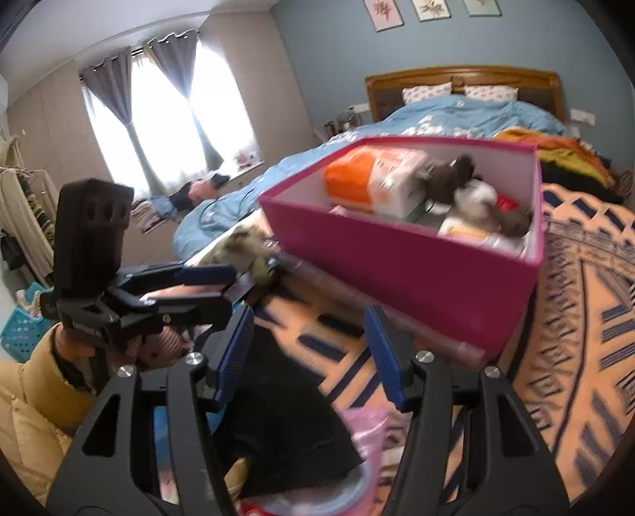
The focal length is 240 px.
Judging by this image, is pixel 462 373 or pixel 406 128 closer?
pixel 462 373

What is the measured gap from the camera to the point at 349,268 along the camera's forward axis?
221 mm

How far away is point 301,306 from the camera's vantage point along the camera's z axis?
0.883ft

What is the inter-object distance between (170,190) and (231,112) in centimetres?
100.5

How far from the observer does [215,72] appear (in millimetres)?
1891

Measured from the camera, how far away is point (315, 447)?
0.113m

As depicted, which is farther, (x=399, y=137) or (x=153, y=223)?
(x=153, y=223)

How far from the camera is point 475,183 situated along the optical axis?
0.719ft

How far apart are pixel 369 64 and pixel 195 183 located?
1998mm

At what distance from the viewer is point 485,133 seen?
34.16 inches

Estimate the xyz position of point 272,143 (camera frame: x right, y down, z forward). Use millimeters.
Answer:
(-383, -1146, 2455)

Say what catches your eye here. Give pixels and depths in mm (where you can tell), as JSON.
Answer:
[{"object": "pink bag", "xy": [369, 429], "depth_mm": 134}, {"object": "blue floor basket", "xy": [20, 334]}]

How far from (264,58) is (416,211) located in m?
2.760

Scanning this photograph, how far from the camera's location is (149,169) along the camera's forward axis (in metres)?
1.895

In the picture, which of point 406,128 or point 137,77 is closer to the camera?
point 406,128

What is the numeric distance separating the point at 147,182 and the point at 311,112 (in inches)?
77.85

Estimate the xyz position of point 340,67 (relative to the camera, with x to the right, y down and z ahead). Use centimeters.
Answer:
(33.2, -183.7, 195.4)

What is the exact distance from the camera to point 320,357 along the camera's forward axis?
20.8 centimetres
